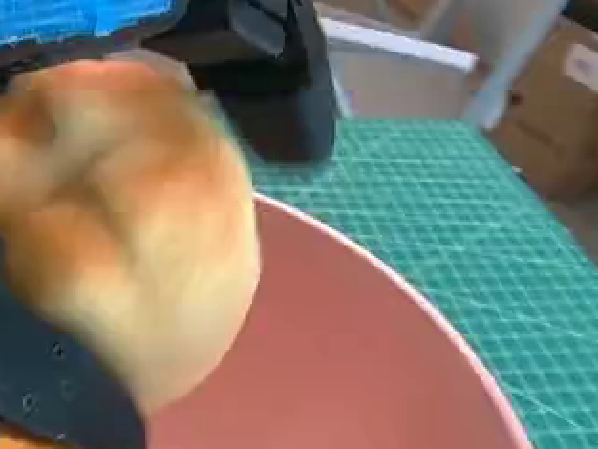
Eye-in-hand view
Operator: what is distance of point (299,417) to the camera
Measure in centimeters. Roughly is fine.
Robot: 24
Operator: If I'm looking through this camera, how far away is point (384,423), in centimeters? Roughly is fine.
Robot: 22
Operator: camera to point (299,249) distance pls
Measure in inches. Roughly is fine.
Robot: 9
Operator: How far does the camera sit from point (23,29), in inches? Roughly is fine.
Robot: 3
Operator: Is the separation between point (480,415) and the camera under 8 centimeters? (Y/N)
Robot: N.
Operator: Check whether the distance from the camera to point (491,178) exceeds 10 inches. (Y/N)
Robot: Y.
